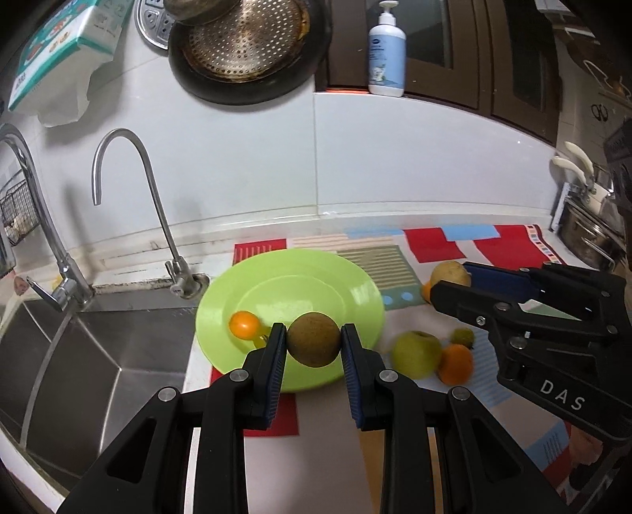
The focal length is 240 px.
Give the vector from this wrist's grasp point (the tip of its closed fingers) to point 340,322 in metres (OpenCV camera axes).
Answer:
(0.031, 0.026, 0.140)

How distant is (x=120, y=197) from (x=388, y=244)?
0.490 metres

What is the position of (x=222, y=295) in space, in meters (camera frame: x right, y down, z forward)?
(-0.117, 0.034, 0.298)

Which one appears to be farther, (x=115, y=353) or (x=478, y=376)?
(x=115, y=353)

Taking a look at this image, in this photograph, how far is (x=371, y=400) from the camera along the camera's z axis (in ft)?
0.233

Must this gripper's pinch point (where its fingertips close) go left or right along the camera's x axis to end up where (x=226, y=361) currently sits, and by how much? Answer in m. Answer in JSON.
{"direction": "left", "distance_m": 0.086}

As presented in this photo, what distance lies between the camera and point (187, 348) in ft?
0.895

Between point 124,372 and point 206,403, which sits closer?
point 206,403

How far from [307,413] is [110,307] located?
0.390m

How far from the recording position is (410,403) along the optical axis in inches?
2.48

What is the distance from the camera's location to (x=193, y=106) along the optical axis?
0.877ft

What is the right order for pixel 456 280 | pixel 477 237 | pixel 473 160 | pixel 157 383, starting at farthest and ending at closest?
pixel 477 237, pixel 473 160, pixel 157 383, pixel 456 280

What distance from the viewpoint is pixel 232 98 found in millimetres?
260

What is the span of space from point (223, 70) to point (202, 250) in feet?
0.978

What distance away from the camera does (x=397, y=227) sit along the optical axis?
0.418 metres

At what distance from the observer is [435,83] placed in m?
0.327

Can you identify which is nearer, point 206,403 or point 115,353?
point 206,403

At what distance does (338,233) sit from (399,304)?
0.568 feet

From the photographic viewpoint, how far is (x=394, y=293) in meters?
0.310

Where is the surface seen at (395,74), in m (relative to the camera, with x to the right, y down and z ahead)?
(0.130, -0.306, 0.274)

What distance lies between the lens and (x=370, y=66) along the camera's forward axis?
0.283 m

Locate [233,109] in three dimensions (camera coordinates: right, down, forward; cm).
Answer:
(-11.6, -23.0, 28.3)

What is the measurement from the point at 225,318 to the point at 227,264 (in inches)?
5.25

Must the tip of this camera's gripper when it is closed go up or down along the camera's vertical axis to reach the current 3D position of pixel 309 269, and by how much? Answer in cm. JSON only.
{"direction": "up", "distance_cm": 3.3}

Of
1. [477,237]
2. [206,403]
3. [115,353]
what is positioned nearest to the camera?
[206,403]

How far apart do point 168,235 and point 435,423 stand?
345mm

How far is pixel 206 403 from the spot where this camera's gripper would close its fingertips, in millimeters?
76
